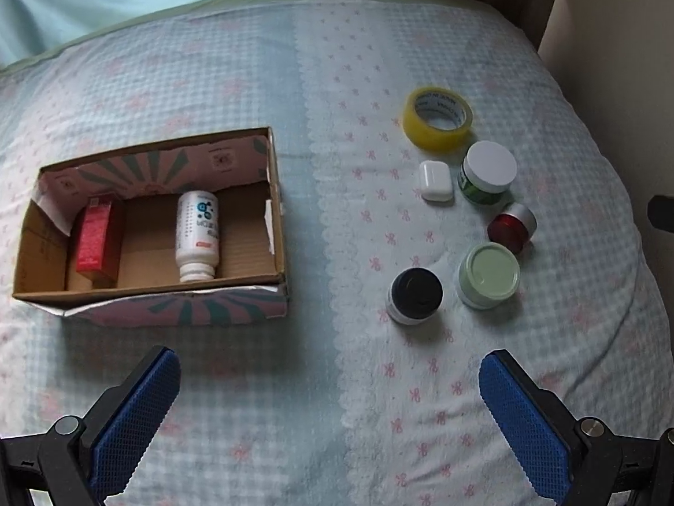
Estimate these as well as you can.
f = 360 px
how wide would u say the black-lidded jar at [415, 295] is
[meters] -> That'd be about 0.064 meters.
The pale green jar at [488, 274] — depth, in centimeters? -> It's 36.5 centimeters away.
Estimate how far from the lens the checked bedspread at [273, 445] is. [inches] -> Approximately 12.6 inches.
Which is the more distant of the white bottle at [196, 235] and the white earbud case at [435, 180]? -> I think the white earbud case.
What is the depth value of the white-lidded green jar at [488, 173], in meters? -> Roughly 0.398 meters from the viewpoint.
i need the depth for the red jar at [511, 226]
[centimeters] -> It's about 38.1 centimeters away.
